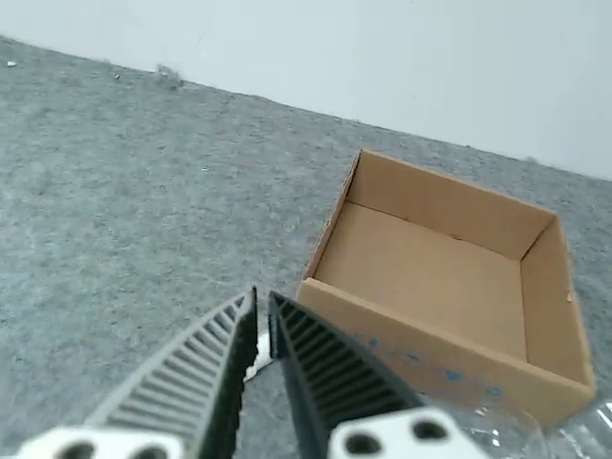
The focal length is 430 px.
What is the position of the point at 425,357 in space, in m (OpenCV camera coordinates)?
(0.069, 0.072, 0.249)

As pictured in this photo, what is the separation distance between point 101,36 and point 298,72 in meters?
0.228

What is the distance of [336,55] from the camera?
459 mm

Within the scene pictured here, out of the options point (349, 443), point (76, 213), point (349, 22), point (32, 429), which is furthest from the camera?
point (349, 22)

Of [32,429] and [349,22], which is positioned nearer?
[32,429]

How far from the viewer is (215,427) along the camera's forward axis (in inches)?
3.33

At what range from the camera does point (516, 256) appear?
37.2cm

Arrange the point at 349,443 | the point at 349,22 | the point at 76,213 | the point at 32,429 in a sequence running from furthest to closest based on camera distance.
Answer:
the point at 349,22
the point at 76,213
the point at 32,429
the point at 349,443

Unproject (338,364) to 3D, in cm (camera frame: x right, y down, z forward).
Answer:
(0.8, 2.9, 9.7)

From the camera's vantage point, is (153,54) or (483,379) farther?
(153,54)

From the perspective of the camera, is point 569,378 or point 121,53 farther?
point 121,53

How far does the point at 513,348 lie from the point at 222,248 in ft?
0.727

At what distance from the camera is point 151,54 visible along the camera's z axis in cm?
49.6

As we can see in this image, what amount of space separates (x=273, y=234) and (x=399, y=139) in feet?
0.709

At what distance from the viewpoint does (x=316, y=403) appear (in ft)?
0.284

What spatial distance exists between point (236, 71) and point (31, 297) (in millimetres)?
336

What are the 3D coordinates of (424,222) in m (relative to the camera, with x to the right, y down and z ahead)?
(0.106, -0.010, 0.382)

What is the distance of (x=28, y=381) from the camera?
9.07 inches

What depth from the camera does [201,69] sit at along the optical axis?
1.647ft

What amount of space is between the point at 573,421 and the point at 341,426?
0.751 ft

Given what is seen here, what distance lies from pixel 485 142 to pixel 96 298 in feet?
1.411

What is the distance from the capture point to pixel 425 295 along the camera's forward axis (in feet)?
1.084

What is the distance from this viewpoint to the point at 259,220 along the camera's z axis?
0.343m
